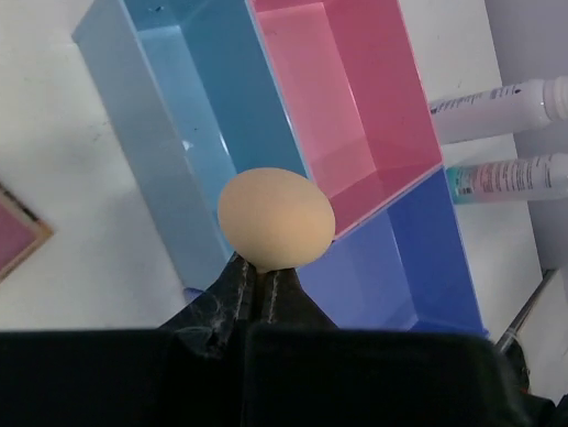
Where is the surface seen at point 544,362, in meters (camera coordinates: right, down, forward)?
(0.391, 0.224, 0.643)

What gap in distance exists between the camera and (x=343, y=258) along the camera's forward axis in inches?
14.79

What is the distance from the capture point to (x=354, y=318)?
0.382 m

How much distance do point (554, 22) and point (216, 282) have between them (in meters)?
0.659

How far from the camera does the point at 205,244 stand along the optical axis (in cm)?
23.0

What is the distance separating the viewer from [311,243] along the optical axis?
0.409 feet

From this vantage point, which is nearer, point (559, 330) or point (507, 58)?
point (507, 58)

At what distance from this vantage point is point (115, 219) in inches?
10.08

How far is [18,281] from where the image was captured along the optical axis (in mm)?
222

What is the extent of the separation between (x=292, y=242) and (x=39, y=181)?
17.4 cm

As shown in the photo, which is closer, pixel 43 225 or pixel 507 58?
pixel 43 225

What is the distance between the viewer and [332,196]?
1.214ft

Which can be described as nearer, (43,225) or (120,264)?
(43,225)

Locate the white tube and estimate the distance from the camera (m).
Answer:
[507, 107], 0.380 m

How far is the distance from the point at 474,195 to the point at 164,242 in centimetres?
34.7

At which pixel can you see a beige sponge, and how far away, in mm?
(275, 218), 122 mm

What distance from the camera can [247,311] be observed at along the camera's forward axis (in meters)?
0.095

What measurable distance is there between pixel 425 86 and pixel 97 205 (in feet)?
1.243

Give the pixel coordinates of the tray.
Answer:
(155,77)

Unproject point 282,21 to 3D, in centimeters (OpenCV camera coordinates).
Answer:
(-0.1, -15.3, 34.4)
